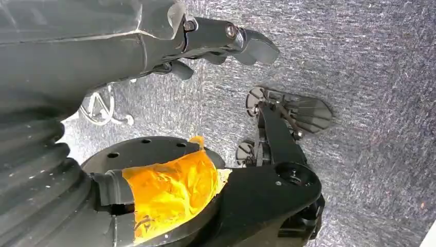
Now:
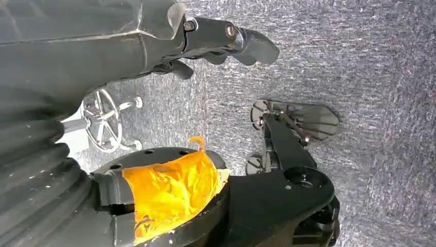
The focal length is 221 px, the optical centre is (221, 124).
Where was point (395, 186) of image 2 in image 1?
[375, 182]
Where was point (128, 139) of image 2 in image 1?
[120, 113]
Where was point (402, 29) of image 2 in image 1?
[407, 30]
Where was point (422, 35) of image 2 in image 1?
[425, 39]
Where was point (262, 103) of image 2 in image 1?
[259, 91]
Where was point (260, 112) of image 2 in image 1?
[256, 100]
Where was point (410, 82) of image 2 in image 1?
[406, 85]
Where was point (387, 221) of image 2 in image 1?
[363, 212]
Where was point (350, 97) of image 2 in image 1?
[346, 93]
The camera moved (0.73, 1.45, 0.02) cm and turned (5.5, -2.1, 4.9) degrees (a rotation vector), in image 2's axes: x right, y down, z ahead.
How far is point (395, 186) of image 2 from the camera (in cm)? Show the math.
In image 1: (375, 182)
Lens distortion: small
With the camera's turn undone = (375, 182) rotated by (-5.5, 2.1, -4.9) degrees = (398, 193)
Shift in y = 193 - 186 = 7 px, too small to triangulate
Depth by eye ~ 51.7 cm
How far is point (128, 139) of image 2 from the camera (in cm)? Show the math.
In image 1: (120, 113)
Lens distortion: small
With the camera's turn undone = (120, 113) rotated by (-5.5, 2.1, -4.9) degrees = (130, 142)
Shift in y = 142 - 139 = 3 px, too small to triangulate
Depth by eye ~ 100.3 cm
